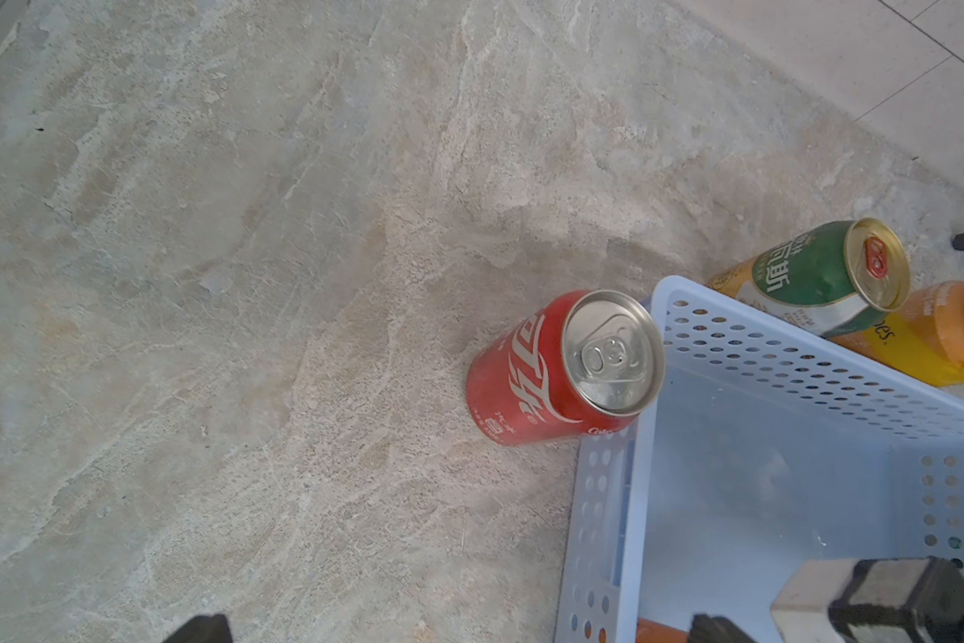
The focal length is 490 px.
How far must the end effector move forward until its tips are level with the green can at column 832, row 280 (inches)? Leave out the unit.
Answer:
8.4
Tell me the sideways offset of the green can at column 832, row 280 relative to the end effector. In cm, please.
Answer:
21.8 right
